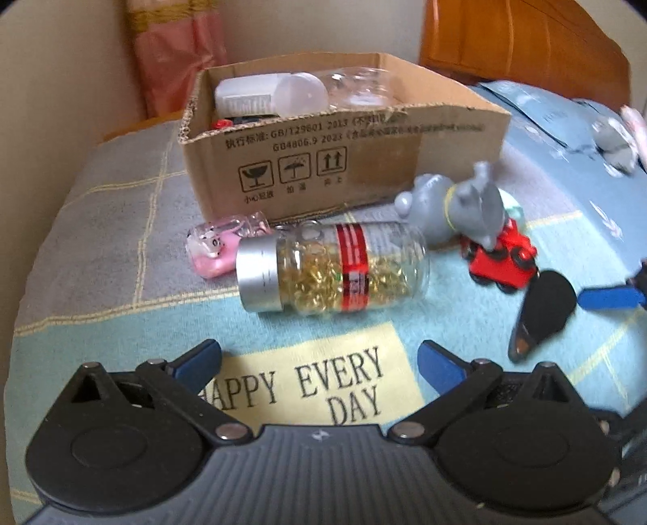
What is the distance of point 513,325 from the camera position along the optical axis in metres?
0.159

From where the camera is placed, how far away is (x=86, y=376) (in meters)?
0.071

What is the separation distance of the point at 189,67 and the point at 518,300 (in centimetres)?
79.6

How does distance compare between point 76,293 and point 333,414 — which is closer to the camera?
point 333,414

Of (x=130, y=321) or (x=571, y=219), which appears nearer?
(x=130, y=321)

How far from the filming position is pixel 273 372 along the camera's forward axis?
0.472 ft

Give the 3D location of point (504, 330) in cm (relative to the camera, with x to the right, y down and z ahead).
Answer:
(11.3, 3.6, 15.7)

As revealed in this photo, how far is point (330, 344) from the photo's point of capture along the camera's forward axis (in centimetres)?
15.4

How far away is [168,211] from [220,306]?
0.109 meters

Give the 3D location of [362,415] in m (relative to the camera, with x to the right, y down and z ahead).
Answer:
(0.020, 0.069, 0.130)

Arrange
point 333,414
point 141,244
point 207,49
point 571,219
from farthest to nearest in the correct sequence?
point 207,49 > point 571,219 > point 141,244 > point 333,414

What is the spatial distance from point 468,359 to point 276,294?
4.28 inches

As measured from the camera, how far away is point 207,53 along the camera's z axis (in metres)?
0.561

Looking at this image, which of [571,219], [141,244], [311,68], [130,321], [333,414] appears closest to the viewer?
[333,414]

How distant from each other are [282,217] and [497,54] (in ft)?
3.881

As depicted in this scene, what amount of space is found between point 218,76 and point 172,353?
0.327 meters

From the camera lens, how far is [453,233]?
170 millimetres

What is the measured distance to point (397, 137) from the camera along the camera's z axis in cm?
17.9

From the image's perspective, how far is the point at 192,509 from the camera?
35 mm

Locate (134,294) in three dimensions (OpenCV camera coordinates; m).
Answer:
(-0.121, 0.016, 0.170)

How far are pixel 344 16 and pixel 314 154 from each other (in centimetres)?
101.6

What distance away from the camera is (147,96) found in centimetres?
61.1

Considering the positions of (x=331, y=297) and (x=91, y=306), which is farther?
(x=91, y=306)
